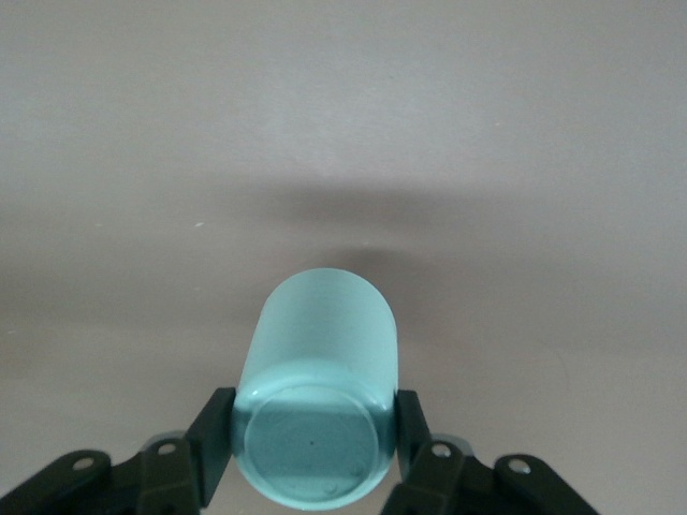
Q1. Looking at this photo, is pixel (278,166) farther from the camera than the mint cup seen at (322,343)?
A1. Yes.

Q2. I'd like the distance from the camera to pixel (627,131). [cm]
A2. Depth: 32.2 cm.

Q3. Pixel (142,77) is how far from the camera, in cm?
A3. Roughly 32.1 cm from the viewpoint.

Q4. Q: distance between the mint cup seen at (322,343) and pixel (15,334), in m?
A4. They're about 0.377 m apart.

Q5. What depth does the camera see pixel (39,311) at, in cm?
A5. Its depth is about 37.0 cm.

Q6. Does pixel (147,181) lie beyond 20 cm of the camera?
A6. Yes.

